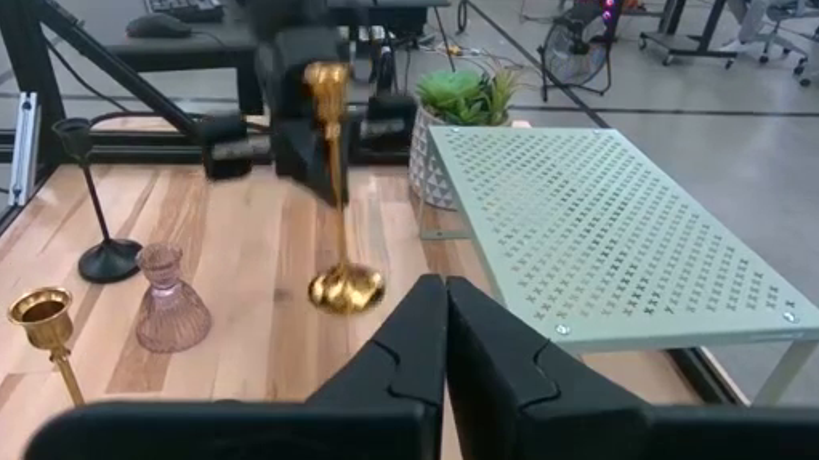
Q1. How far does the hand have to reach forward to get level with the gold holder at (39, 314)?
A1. 17.6cm

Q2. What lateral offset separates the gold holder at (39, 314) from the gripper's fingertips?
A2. 22.9cm to the left

